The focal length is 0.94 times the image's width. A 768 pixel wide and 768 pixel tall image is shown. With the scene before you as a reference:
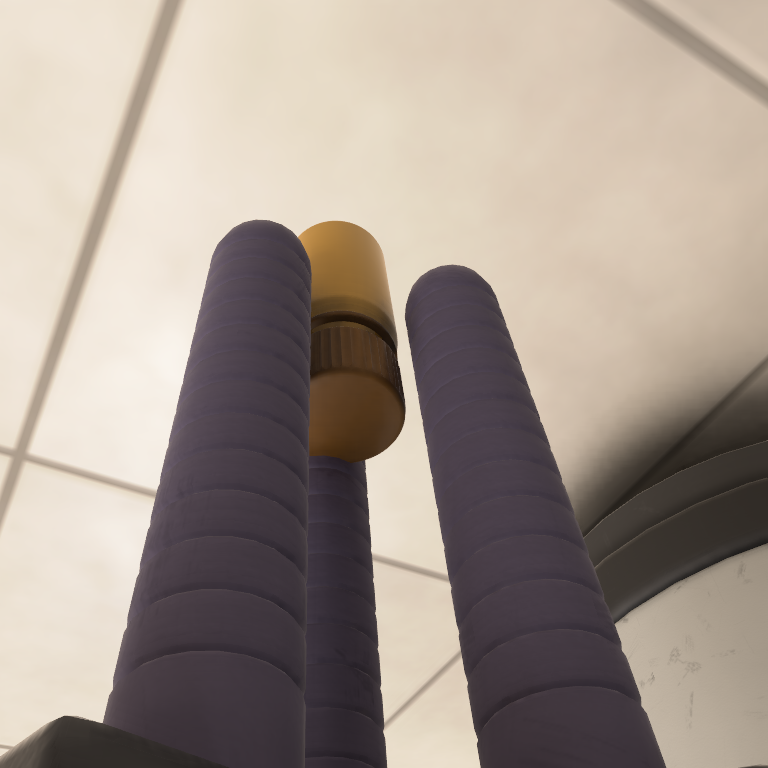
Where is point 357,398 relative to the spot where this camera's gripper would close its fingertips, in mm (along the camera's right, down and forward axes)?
(3, 16, -22)

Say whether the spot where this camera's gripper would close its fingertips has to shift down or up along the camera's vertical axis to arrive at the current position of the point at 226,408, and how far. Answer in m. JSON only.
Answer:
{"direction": "down", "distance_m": 0.017}

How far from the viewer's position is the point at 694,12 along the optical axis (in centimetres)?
24.9

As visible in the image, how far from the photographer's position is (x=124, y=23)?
0.24 metres

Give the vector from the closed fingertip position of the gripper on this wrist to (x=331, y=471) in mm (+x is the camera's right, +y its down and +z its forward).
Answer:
(-1, 29, -18)

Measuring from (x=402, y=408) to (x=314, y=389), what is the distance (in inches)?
0.59

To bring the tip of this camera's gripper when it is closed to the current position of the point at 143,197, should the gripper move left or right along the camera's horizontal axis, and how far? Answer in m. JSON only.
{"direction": "left", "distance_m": 0.084}

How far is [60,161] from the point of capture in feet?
0.87

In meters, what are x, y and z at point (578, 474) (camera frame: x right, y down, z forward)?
(0.105, 0.049, 0.391)

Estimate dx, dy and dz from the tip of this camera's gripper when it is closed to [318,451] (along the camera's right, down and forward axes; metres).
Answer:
(-0.003, 0.025, -0.016)

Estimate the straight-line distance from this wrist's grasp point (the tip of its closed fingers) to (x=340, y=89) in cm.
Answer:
14.8

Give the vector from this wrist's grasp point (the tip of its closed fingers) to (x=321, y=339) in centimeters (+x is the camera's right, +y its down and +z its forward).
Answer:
(-0.3, 0.6, -1.9)

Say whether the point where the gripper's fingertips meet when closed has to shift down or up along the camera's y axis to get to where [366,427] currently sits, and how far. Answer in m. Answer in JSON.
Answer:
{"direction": "down", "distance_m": 0.021}

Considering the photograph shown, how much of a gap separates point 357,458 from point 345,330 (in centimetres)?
2.2

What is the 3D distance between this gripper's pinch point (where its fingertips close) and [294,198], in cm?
15.5

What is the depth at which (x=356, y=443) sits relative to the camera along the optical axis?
123 mm

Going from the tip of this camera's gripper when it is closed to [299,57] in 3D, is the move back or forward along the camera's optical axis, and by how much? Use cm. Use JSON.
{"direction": "forward", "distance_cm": 10.9}

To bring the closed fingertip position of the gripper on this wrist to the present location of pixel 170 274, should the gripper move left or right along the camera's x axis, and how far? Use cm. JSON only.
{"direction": "left", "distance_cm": 8.0}

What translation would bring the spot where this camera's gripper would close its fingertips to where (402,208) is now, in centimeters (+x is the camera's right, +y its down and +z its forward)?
(1.5, -5.6, 14.7)

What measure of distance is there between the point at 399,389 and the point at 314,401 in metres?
0.01
